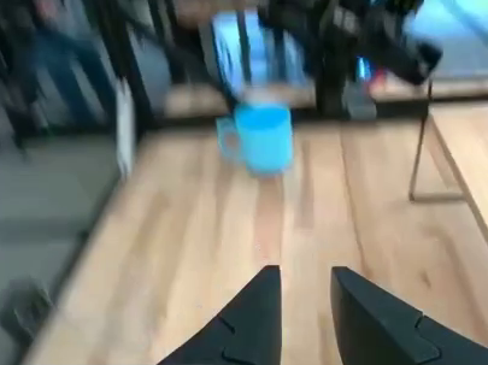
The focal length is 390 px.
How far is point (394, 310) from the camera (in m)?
0.080
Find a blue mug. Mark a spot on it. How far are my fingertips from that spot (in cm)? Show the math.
Where the fingertips would meet: at (315, 282), depth ≈ 10.9 cm
Blue mug: at (259, 124), depth ≈ 62.1 cm
Forward = object depth - fingertip depth = 62.1 - 10.9 = 51.2 cm
Right of the fingertips ≈ -3.8 cm
Down from the fingertips ≈ -16.2 cm
Distance = √(forward² + right² + down²) = √(51.2² + (-3.8)² + (-16.2)²) = 53.8 cm
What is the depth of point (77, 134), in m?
0.793
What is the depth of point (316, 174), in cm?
63.4
